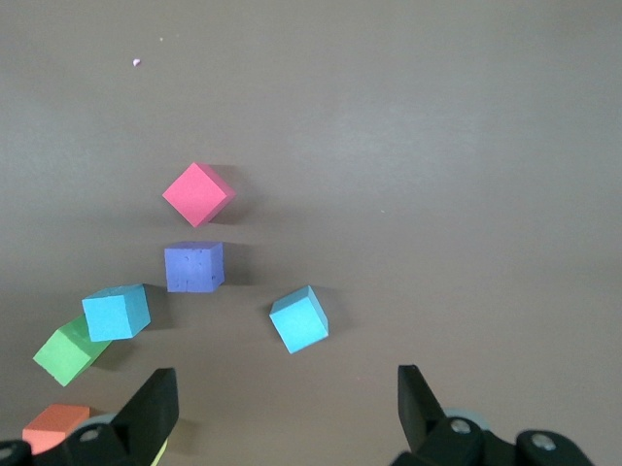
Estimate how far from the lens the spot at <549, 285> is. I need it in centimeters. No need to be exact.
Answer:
~55 cm
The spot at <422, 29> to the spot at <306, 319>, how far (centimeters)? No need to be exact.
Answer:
~42 cm
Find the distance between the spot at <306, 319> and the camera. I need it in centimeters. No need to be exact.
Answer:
~50 cm
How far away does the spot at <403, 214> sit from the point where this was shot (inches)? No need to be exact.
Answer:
~21 in
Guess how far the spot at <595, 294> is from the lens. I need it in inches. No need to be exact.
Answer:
~22 in
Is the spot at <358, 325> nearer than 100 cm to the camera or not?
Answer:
yes
